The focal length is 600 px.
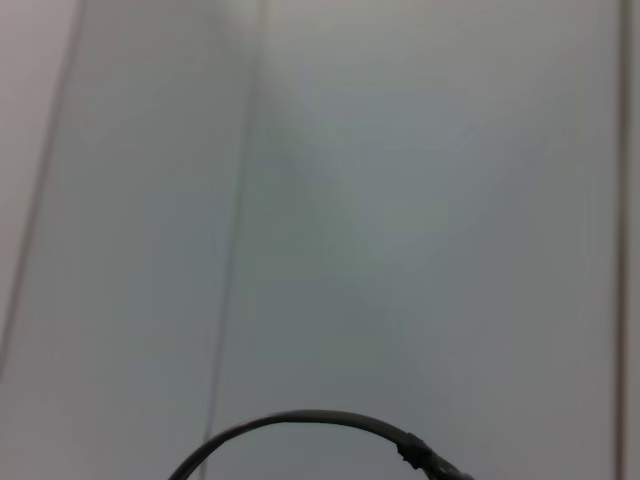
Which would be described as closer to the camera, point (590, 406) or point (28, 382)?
point (590, 406)

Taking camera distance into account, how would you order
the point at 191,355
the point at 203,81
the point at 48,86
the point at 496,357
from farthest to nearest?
the point at 48,86 → the point at 203,81 → the point at 191,355 → the point at 496,357

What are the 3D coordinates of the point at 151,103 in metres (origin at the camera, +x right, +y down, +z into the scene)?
(-0.233, -0.184, 0.812)

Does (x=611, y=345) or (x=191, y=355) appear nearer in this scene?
(x=611, y=345)

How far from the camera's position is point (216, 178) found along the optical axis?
718 millimetres

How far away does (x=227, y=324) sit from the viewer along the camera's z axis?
2.166ft

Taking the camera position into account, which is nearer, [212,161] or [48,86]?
[212,161]

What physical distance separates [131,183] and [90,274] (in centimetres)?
13.1

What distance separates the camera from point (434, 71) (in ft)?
1.914

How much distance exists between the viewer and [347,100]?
636 mm

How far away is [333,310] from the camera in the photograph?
0.587 m

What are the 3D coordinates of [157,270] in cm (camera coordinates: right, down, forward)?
(-20.5, 3.6, 73.6)

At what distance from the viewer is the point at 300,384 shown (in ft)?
1.934

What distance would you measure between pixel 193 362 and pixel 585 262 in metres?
0.420

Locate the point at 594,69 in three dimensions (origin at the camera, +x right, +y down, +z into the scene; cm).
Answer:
(21.7, -13.9, 49.5)

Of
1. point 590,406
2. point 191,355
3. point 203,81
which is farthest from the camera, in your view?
point 203,81

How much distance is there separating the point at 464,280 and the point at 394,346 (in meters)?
0.087

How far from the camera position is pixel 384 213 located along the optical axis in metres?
0.578

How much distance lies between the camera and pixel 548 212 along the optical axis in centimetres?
48.9

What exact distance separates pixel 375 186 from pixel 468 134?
10.1 centimetres

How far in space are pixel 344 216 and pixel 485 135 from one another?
0.511 ft

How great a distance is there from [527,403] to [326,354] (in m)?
0.192

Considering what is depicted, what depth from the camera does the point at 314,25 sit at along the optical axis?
2.250ft
